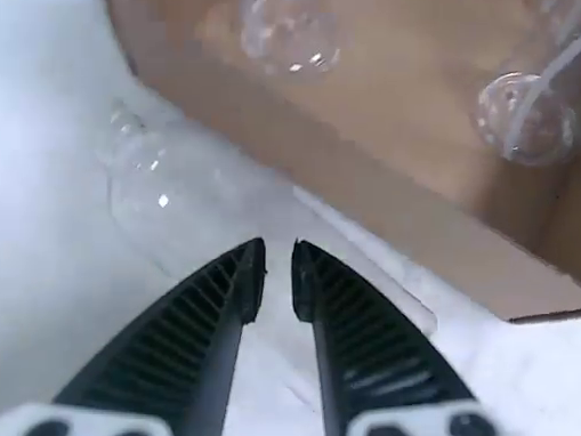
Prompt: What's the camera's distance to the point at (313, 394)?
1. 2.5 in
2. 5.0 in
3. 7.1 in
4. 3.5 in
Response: 3. 7.1 in

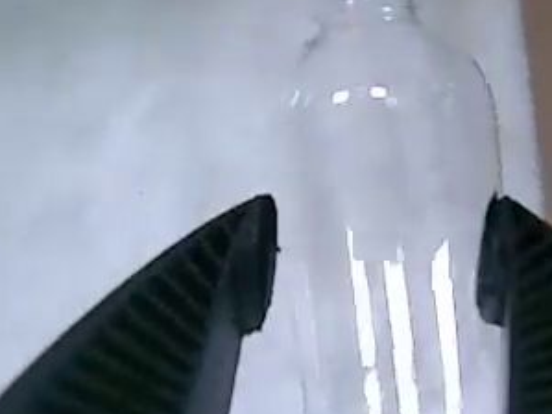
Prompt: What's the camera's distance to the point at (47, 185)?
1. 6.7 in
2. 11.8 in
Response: 1. 6.7 in

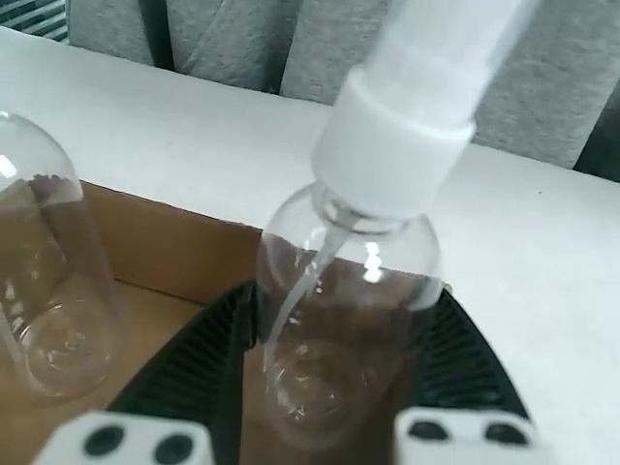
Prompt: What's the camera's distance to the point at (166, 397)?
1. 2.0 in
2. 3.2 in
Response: 2. 3.2 in

